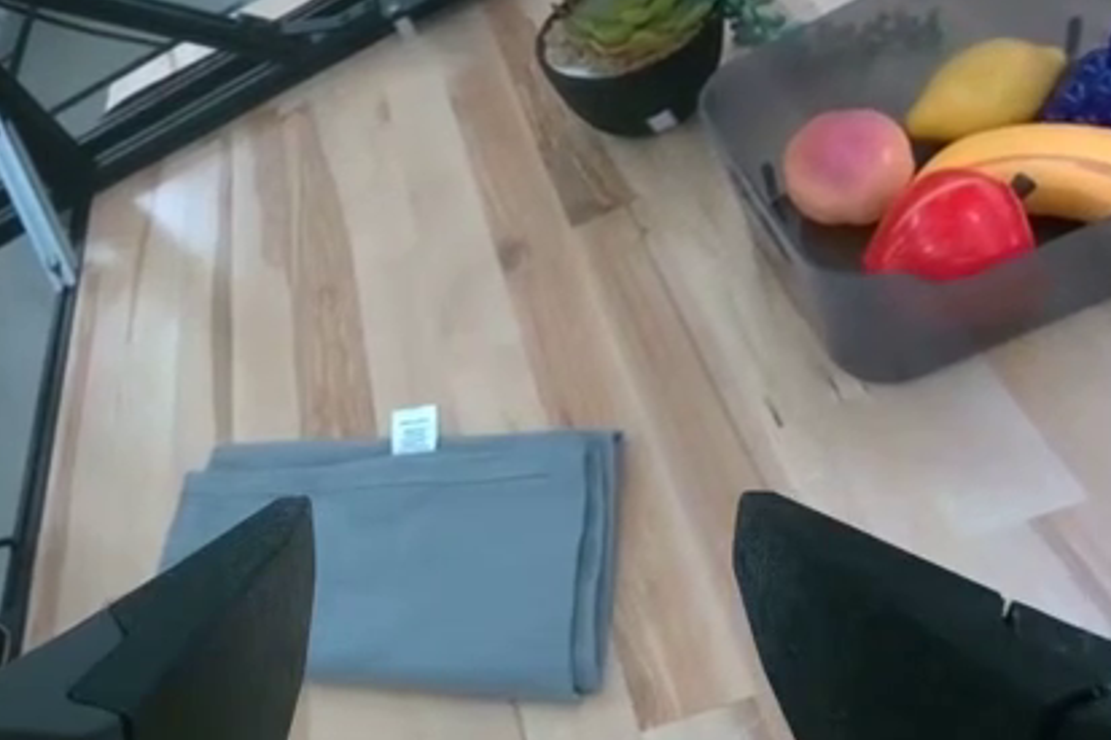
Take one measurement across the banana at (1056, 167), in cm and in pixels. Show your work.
True size ≈ 3.4 cm
Endpoints: (1049, 213), (1063, 125)
Size in pixels = sqrt((1063 - 1049)^2 + (213 - 125)^2) = 89 px
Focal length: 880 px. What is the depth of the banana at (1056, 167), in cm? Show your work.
Depth = focal length * true size / size in pixels = 880 * 3.4 / 89 = 33.6 cm
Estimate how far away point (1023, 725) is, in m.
0.060
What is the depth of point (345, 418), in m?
0.473
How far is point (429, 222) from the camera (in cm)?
53.5
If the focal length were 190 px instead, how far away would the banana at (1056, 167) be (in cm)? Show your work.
Depth = focal length * true size / size in pixels = 190 * 3.4 / 89 = 7.3 cm
